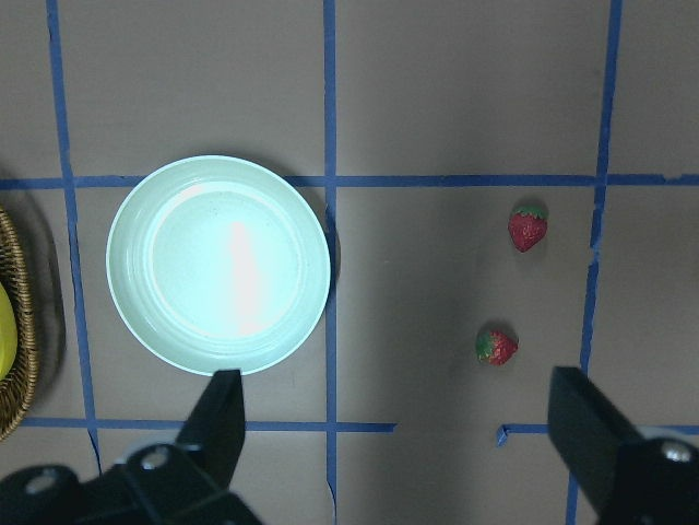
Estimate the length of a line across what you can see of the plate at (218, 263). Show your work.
True span ≈ 19.9 cm
Opposite edges: (105, 265), (330, 265)
Span in pixels = 330 - 105 = 225 px
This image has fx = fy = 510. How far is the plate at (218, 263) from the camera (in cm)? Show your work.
Distance from the camera = focal length × true span / span in pixels = 510 × 19.9 / 225 = 45.1 cm
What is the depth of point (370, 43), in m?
0.43
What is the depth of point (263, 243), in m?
0.46
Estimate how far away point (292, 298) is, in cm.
46.7
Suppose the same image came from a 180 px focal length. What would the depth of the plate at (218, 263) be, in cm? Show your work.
Distance from the camera = focal length × true span / span in pixels = 180 × 19.9 / 225 = 15.9 cm
